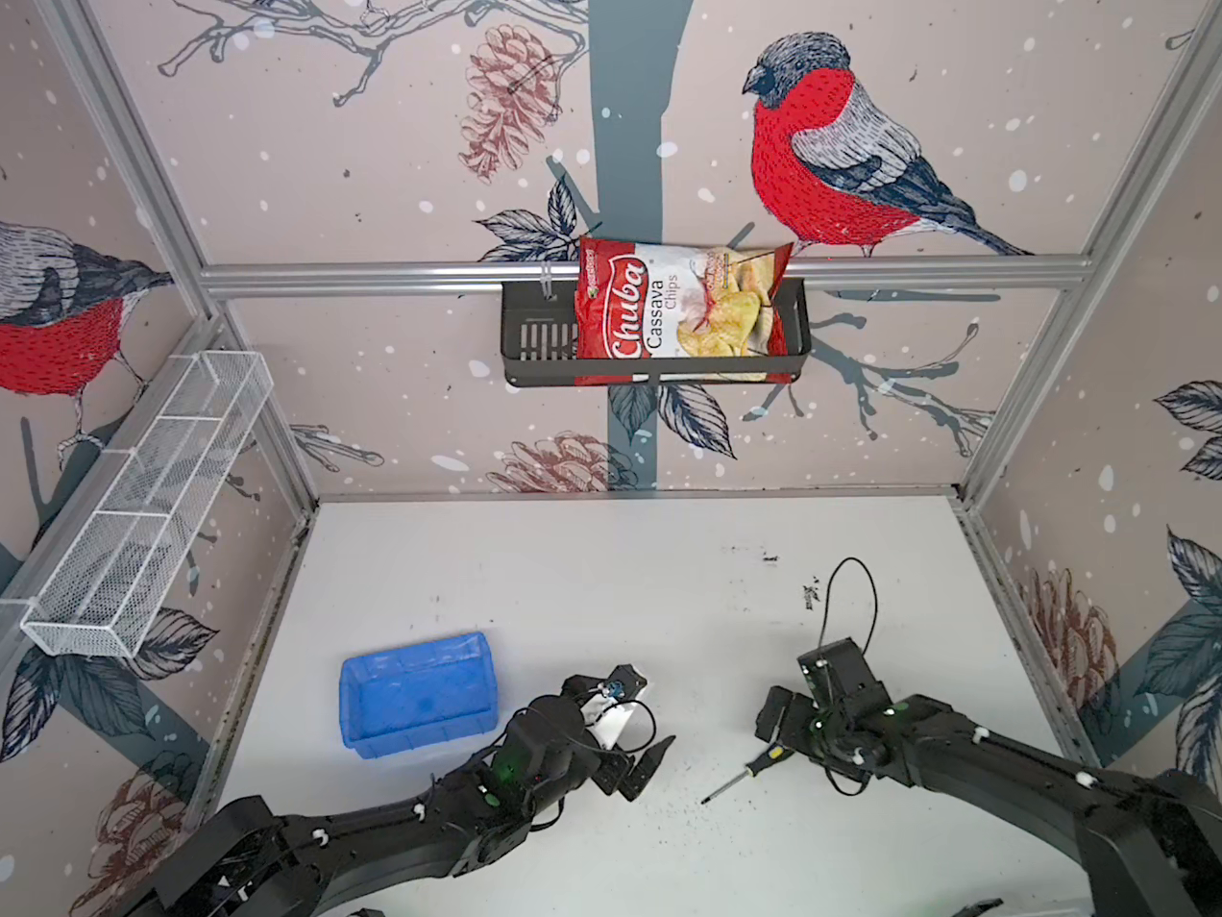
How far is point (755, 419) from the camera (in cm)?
117.0
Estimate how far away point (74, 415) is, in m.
0.762
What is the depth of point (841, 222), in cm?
93.0
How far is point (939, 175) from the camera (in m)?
0.882
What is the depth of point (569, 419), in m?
1.161
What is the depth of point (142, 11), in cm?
73.8
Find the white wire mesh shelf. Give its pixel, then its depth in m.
(114, 579), 0.726 m
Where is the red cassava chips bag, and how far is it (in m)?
(635, 299), 0.890 m
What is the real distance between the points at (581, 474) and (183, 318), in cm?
63.7
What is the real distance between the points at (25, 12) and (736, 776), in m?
1.122
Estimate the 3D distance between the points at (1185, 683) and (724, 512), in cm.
67.7
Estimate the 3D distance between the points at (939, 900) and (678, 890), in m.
0.303
